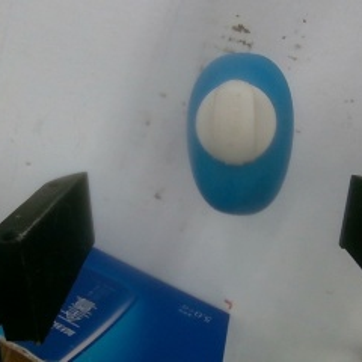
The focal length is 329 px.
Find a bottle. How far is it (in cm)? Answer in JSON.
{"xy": [240, 133], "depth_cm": 12.8}
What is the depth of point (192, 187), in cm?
33.4
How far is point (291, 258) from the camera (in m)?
0.323
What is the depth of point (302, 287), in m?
0.325
